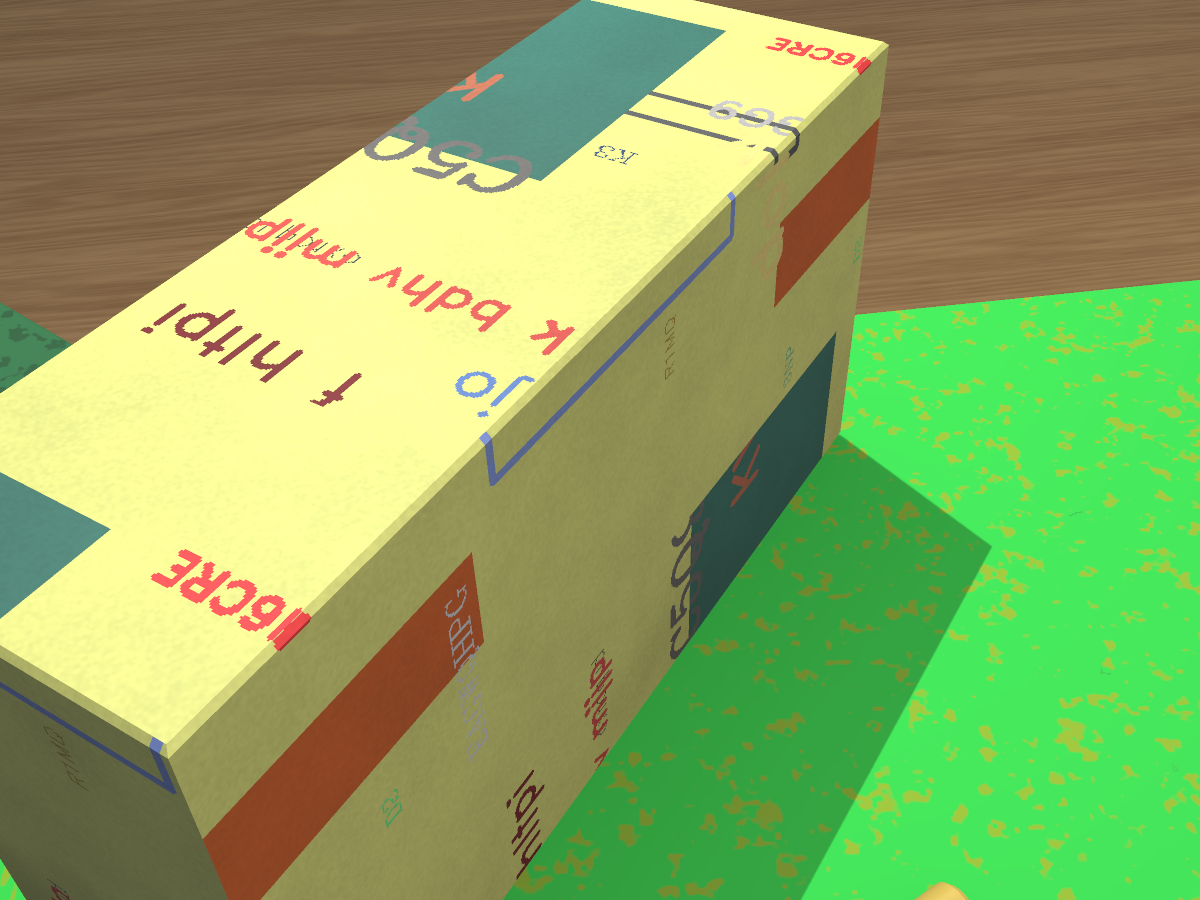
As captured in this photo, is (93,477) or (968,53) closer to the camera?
(93,477)

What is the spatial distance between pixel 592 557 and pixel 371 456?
5.2cm

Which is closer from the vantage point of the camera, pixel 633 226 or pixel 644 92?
pixel 633 226

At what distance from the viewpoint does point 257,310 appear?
176 millimetres

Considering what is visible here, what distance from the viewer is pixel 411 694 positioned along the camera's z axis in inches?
6.32

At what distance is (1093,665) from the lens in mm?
244

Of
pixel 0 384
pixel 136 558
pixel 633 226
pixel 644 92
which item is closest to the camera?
pixel 136 558

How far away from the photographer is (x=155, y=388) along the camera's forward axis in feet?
0.54

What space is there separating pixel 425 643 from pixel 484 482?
2.1cm

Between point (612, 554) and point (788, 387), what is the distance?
0.216 ft

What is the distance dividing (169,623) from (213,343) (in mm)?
49

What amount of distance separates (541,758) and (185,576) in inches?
3.24

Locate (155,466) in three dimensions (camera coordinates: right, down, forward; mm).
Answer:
(-52, 2, 153)

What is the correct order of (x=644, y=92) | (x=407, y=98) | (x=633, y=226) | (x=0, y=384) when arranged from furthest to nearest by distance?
(x=407, y=98) > (x=0, y=384) > (x=644, y=92) > (x=633, y=226)

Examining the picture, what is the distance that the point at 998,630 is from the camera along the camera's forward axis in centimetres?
25.1

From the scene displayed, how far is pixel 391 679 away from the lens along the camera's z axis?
0.508ft

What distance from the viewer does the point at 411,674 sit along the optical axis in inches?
6.25

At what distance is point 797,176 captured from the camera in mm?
216

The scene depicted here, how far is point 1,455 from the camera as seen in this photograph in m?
0.15

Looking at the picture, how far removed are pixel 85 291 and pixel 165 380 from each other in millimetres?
2005

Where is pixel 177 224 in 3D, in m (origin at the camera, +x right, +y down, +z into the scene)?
(-0.701, -0.374, 2.151)

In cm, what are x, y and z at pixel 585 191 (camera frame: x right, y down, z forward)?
(-0.2, -3.9, 19.7)
